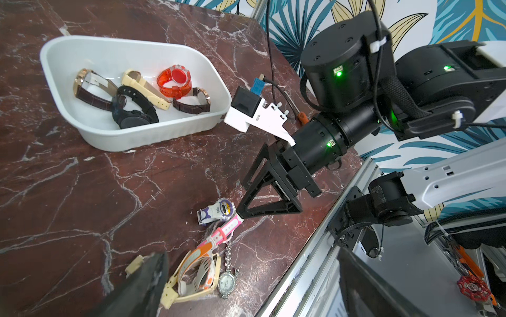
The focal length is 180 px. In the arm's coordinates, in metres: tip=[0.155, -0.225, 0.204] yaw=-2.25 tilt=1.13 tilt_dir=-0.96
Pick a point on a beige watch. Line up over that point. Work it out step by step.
Beige watch: pixel (132, 79)
Spot straight below the gripper: (186, 271)
Offset right in the picture ≈ -0.138 m
Offset up in the picture ≈ 0.254 m
Picture right, in the arm's axes = (cos(yaw), sin(yaw)) = (cos(-2.25), sin(-2.25)) = (-0.628, -0.778)
Picture up, in the arm's axes = (-sin(yaw), cos(yaw)) = (0.778, -0.628)
Move = offset right · picture right + offset up · picture up = -0.138 · (-0.628, -0.778) + 0.254 · (0.778, -0.628) = (0.284, -0.052) m
New position = tip + move = (0.155, -0.225) + (0.284, -0.052) = (0.439, -0.277) m
Distance to move = √(0.284² + (-0.052)²) = 0.289 m
Already lined up (within 0.02 m)? 0.289 ≥ 0.02, so no
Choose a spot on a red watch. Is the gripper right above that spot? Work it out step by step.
Red watch: pixel (176, 73)
Spot straight below the gripper: (186, 271)
Offset right in the picture ≈ -0.082 m
Offset up in the picture ≈ 0.321 m
Picture right, in the arm's axes = (cos(yaw), sin(yaw)) = (cos(-2.25), sin(-2.25)) = (-0.628, -0.778)
Picture up, in the arm's axes = (-sin(yaw), cos(yaw)) = (0.778, -0.628)
Move = offset right · picture right + offset up · picture up = -0.082 · (-0.628, -0.778) + 0.321 · (0.778, -0.628) = (0.301, -0.138) m
New position = tip + move = (0.155, -0.225) + (0.301, -0.138) = (0.456, -0.363) m
Distance to move = √(0.301² + (-0.138)²) = 0.331 m
Lined up (within 0.02 m)? 0.331 ≥ 0.02, so no
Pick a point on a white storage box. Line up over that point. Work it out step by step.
White storage box: pixel (69, 54)
Spot straight below the gripper: (186, 271)
Offset right in the picture ≈ -0.212 m
Offset up in the picture ≈ 0.242 m
Picture right, in the arm's axes = (cos(yaw), sin(yaw)) = (cos(-2.25), sin(-2.25)) = (-0.628, -0.778)
Picture up, in the arm's axes = (-sin(yaw), cos(yaw)) = (0.778, -0.628)
Move = offset right · picture right + offset up · picture up = -0.212 · (-0.628, -0.778) + 0.242 · (0.778, -0.628) = (0.321, 0.013) m
New position = tip + move = (0.155, -0.225) + (0.321, 0.013) = (0.476, -0.212) m
Distance to move = √(0.321² + 0.013²) = 0.321 m
Already lined up (within 0.02 m)? 0.321 ≥ 0.02, so no
